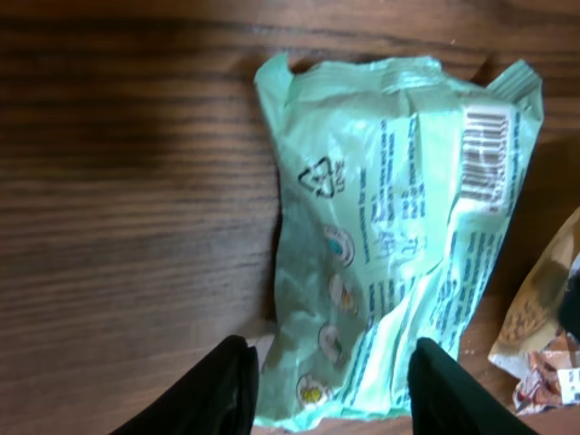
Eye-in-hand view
For this image, determine the depth of the point at (157, 405). Tell me briefly. Looks like 6.3 cm.
For this image, determine the depth of the point at (207, 307). Tell me briefly. Looks like 14.0 cm.
For this image, determine the depth of the point at (518, 244). Tell me briefly. Looks like 15.8 cm.
For this image, determine the depth of the point at (427, 326). Tell me briefly. Looks like 11.3 cm.
For this image, determine the depth of the point at (6, 389). Tell me briefly. Looks like 14.0 cm.
For this image, determine the depth of the point at (347, 346). Tell me briefly. Looks like 10.6 cm.
Estimate how far the point at (91, 96) lies from the point at (427, 326) in the physical scene. Tell me briefly. That's roughly 11.0 cm.
